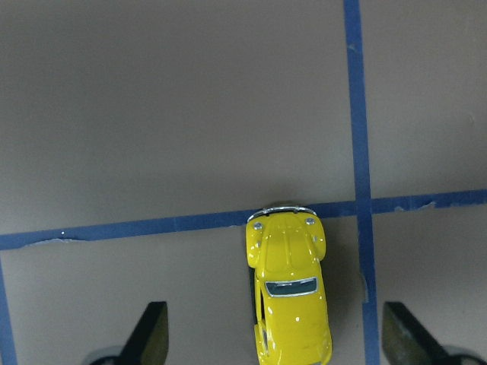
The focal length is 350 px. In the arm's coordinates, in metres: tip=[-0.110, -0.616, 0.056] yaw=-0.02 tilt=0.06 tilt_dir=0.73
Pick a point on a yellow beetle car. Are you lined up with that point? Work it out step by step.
Yellow beetle car: at (284, 236)
Going straight down, the gripper lands at: (267, 287)
Error right in the picture ≈ 0.011 m
Error up in the picture ≈ 0.025 m
Picture right, in the arm's axes = (cos(yaw), sin(yaw)) = (cos(-0.02), sin(-0.02)) = (1.000, -0.020)
Picture up, in the arm's axes = (-sin(yaw), cos(yaw)) = (0.020, 1.000)
Move = error right * picture right + error up * picture up = 0.011 * (1.000, -0.020) + 0.025 * (0.020, 1.000) = (0.011, 0.025) m
New position = tip + move = (-0.110, -0.616) + (0.011, 0.025) = (-0.099, -0.591) m
Length of the move = sqrt(0.011^2 + 0.025^2) = 0.027 m
Lined up (within 0.02 m)? 0.027 >= 0.02, so no
